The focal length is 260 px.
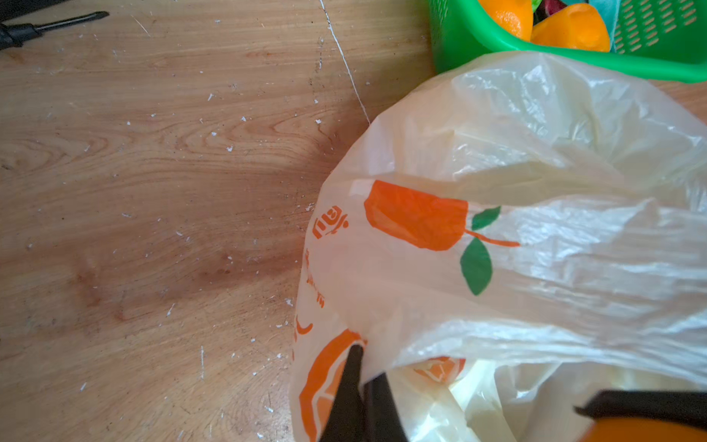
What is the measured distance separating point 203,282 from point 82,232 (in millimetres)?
92

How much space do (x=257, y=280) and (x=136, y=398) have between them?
107 mm

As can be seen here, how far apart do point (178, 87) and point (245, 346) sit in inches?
8.23

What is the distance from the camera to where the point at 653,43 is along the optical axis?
236mm

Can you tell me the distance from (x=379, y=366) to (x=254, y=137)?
20.5cm

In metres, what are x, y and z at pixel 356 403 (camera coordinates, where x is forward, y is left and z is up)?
(0.068, -0.001, -0.044)

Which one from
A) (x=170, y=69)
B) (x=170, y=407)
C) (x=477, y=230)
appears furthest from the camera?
(x=170, y=69)

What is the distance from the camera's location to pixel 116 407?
188 mm

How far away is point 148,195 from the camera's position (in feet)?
0.680

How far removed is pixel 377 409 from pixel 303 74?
0.251 metres

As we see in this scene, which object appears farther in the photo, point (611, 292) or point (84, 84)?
point (84, 84)

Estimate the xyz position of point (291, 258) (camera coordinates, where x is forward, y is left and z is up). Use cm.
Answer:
(21.7, 5.1, -2.9)

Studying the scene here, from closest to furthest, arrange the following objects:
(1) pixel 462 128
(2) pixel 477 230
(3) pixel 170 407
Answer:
(2) pixel 477 230 → (1) pixel 462 128 → (3) pixel 170 407

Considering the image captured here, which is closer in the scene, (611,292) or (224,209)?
(611,292)

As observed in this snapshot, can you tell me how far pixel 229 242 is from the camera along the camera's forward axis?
21.1 cm

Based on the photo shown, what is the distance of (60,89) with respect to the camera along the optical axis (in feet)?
0.681

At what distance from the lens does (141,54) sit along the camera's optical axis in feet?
0.722

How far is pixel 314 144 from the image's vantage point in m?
0.232

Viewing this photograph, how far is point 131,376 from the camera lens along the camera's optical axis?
0.629 feet

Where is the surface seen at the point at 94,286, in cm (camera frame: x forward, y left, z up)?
(19.5, 18.8, -4.4)

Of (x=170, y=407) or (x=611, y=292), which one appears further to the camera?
(x=170, y=407)

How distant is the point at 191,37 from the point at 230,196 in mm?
141

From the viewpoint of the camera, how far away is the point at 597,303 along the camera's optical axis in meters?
0.084
